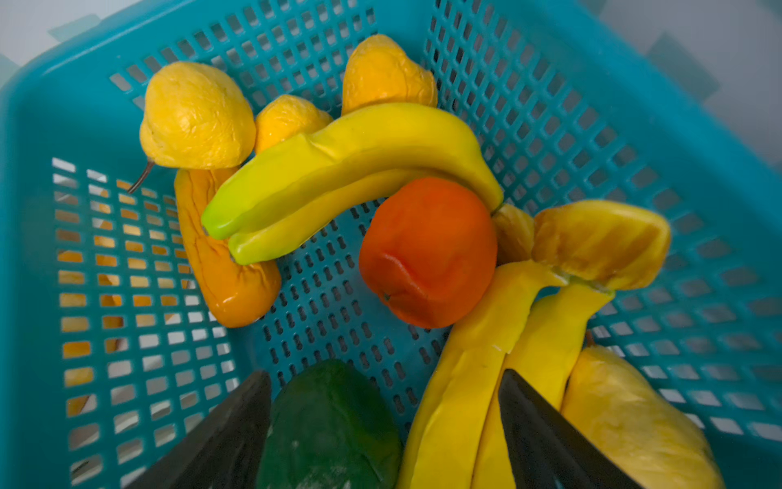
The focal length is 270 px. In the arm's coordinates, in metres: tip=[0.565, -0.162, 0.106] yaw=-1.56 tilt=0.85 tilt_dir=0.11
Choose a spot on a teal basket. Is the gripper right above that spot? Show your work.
Teal basket: at (593, 126)
Spot straight below the gripper: (397, 372)
Offset right in the image: about 0.093 m
Offset up in the image: about 0.096 m
Image right, in the arm's axes = (cos(yaw), sin(yaw)) = (cos(-1.56), sin(-1.56)) = (0.011, -1.000)
Image up, in the arm's axes = (-sin(yaw), cos(yaw)) = (1.000, 0.011)
Move = offset right * image right + offset up * image up = 0.093 * (0.011, -1.000) + 0.096 * (1.000, 0.011) = (0.097, -0.092) m
Goal = tip + move = (0.565, -0.162) + (0.097, -0.092) = (0.662, -0.254) m
Distance to move = sqrt(0.097^2 + (-0.092)^2) = 0.134 m
Lined up (within 0.02 m)? 0.134 >= 0.02, so no
